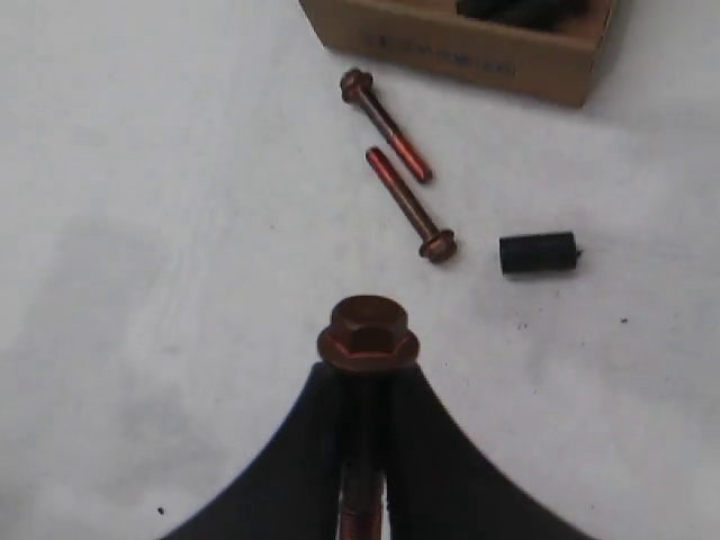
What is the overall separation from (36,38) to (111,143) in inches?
4.20

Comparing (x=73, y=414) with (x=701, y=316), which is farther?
(x=73, y=414)

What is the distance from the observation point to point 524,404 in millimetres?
262

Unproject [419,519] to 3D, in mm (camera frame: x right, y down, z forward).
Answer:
(6, 32, 65)

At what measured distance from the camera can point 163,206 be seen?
33.0cm

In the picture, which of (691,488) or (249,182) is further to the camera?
(249,182)

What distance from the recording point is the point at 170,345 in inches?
12.19

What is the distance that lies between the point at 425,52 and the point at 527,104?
6.0 centimetres

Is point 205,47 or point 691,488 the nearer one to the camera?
point 691,488

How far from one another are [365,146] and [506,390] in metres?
0.149

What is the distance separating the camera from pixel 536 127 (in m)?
0.290

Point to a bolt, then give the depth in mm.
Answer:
(368,333), 102 mm

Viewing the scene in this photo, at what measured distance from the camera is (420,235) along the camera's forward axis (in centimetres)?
28.5

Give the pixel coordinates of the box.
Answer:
(473, 51)

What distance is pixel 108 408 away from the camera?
0.309m

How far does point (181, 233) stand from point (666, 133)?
0.265m

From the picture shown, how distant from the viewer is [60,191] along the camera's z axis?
1.144ft

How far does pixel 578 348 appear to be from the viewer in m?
0.262

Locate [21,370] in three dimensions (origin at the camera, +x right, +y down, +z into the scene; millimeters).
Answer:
(-202, 74, 327)
